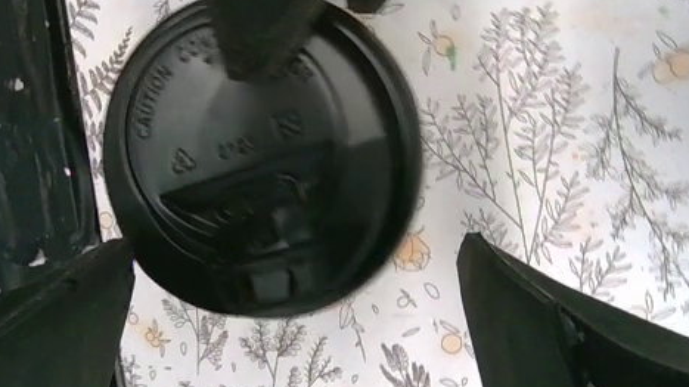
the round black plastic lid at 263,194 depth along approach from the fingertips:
9 millimetres
